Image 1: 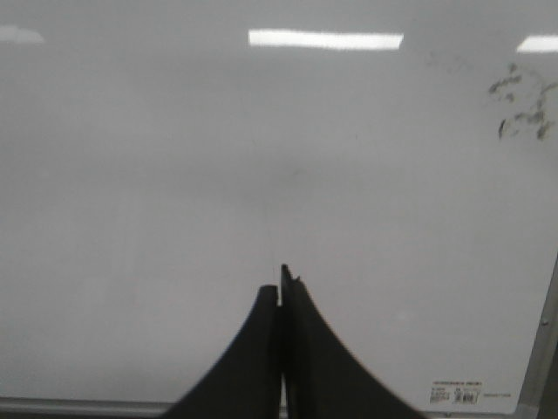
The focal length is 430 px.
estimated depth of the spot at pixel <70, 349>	401mm
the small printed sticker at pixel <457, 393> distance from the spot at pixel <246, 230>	254mm
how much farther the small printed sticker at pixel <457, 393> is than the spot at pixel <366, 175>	69mm
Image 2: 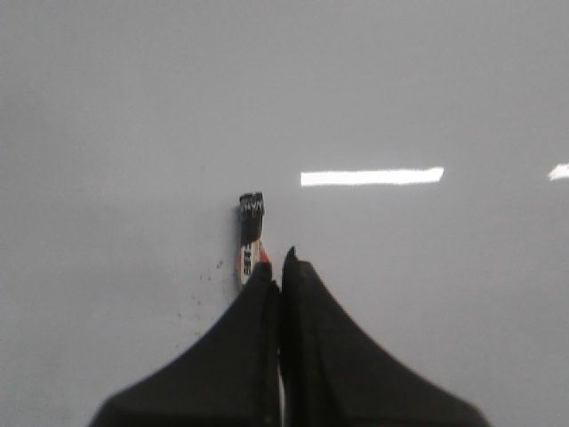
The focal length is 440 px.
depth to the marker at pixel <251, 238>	372mm
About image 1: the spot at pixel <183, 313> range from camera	384mm
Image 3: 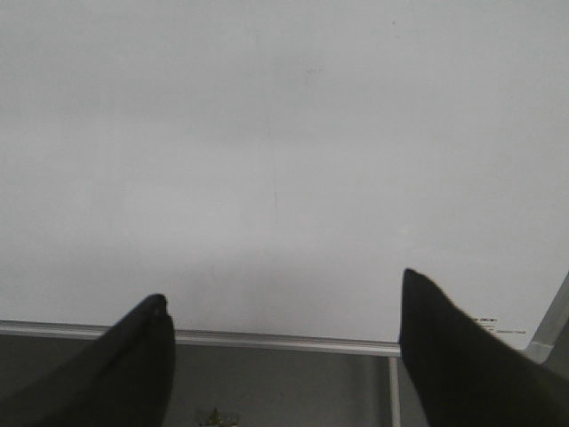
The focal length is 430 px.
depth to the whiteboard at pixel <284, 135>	288mm
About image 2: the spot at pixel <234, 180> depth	396mm
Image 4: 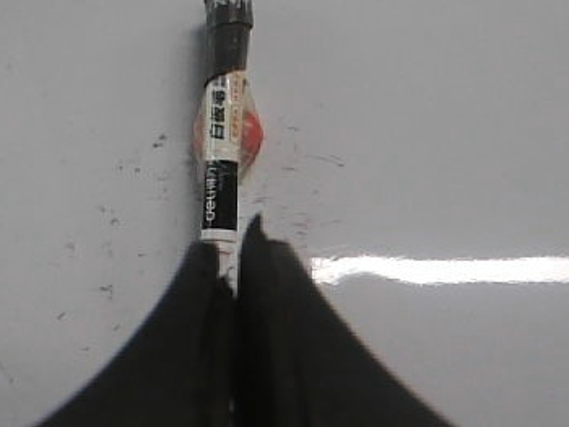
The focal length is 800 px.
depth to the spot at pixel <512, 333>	343mm
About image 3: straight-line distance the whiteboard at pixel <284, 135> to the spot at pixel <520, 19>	150mm
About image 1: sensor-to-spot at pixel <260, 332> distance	87mm
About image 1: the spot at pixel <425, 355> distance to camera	390mm
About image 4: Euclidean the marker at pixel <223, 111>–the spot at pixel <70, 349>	117mm
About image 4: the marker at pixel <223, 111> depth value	324mm
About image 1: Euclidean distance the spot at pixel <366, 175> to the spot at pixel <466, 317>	159mm
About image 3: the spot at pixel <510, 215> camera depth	318mm
